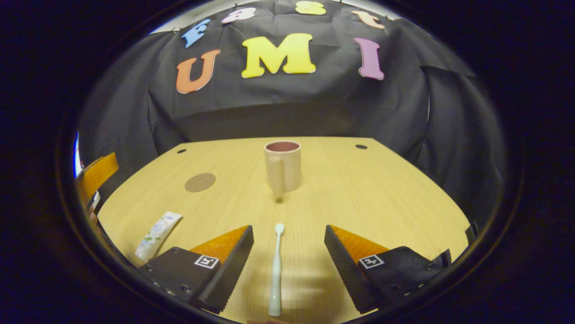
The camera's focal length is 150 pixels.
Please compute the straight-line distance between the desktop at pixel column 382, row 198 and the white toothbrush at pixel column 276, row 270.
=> Best guess: 258mm.
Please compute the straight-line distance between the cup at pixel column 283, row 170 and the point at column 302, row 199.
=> Best guess: 81mm.
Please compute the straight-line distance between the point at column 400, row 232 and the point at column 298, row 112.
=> Best guess: 621mm.
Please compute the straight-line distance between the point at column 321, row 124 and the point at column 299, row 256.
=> Best guess: 611mm.
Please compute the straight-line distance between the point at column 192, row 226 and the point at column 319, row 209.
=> Best guess: 242mm.
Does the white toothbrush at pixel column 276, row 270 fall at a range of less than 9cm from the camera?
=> No
